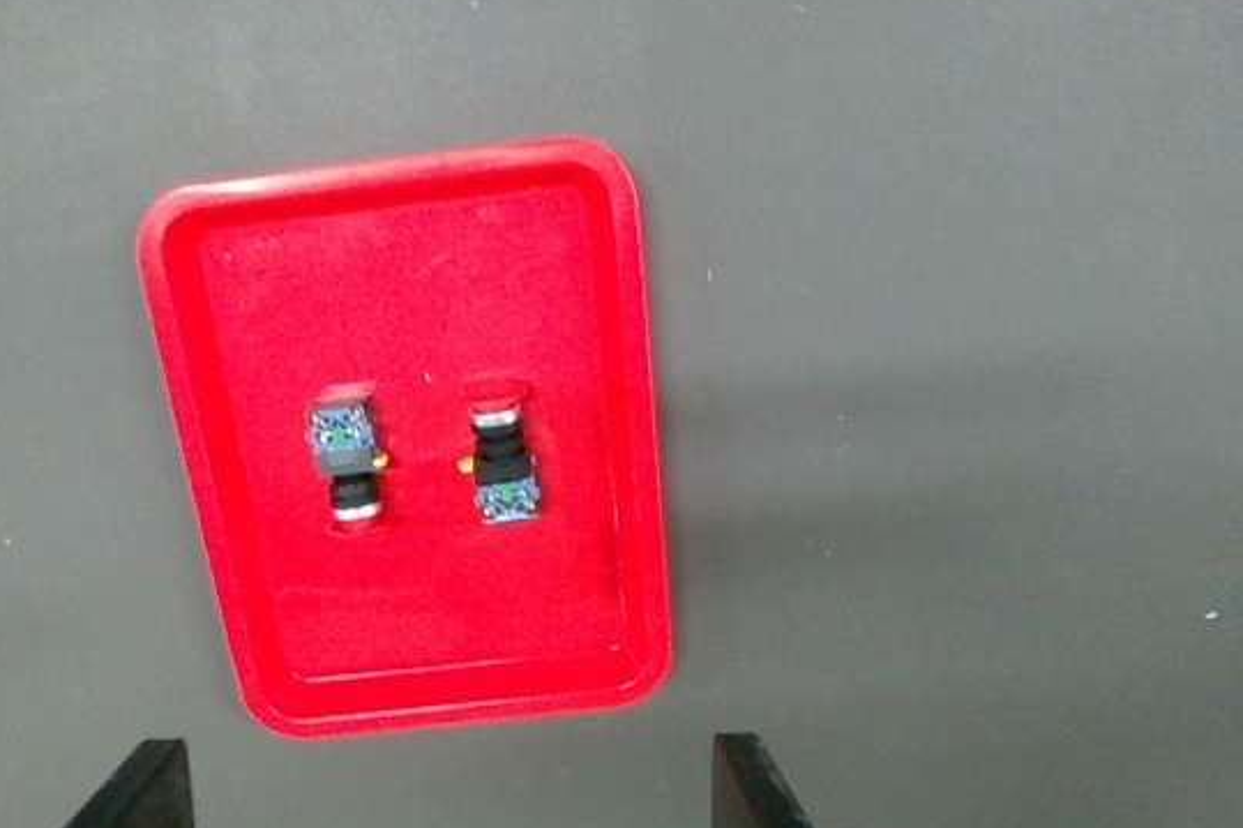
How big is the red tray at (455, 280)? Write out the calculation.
Actual span ~ 33.0 cm
Opposite edges: (380, 162), (442, 721)
Apparent span = sqrt((442 - 380)**2 + (721 - 162)**2) = 562 px
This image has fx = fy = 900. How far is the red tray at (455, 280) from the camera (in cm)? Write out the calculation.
Distance from the camera = focal length * actual span / apparent span = 900 * 33.0 / 562 = 52.8 cm
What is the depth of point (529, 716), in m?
0.581
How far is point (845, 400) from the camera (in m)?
0.520
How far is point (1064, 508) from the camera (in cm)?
53.9
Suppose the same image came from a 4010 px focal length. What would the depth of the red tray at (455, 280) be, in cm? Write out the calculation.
Distance from the camera = focal length * actual span / apparent span = 4010 * 33.0 / 562 = 235.5 cm
